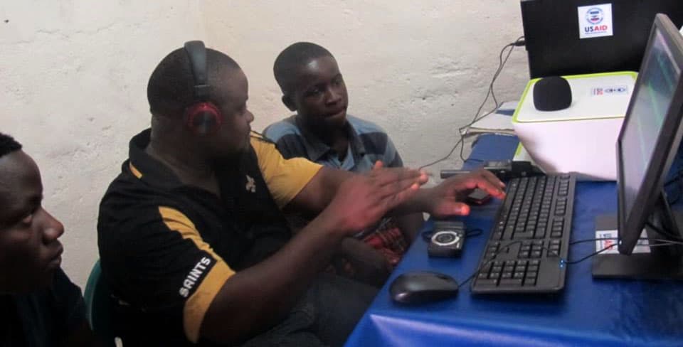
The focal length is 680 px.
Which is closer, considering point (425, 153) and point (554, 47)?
point (554, 47)

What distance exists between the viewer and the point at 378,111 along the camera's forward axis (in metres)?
2.48

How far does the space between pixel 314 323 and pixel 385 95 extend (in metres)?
1.28

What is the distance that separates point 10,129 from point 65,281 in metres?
0.68

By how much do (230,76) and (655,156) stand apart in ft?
2.51

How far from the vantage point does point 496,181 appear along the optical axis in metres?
1.31

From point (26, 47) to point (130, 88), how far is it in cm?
38

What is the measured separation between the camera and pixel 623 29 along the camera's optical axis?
5.39ft

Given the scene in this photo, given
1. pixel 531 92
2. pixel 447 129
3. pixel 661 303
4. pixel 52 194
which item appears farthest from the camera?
pixel 447 129

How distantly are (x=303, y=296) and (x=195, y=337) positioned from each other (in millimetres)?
227

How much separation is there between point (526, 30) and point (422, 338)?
104 centimetres

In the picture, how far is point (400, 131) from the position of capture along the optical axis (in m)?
2.48

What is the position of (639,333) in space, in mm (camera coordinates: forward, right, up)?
(801, 352, -188)

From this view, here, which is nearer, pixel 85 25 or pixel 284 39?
pixel 85 25

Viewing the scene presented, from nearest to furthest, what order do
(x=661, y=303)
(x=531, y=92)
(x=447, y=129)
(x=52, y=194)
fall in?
(x=661, y=303), (x=531, y=92), (x=52, y=194), (x=447, y=129)

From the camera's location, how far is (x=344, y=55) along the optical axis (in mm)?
2439

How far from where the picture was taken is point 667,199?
1129mm

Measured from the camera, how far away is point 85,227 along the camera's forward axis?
1.91m

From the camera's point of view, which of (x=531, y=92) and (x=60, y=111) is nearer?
(x=531, y=92)

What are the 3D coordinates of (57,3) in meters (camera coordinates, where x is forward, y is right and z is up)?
(1.84, -0.77, 0.46)

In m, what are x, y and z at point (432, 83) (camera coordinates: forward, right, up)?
(2.38, 0.32, 0.32)

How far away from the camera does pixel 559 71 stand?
1.71 m

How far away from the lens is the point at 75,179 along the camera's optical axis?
1878 mm
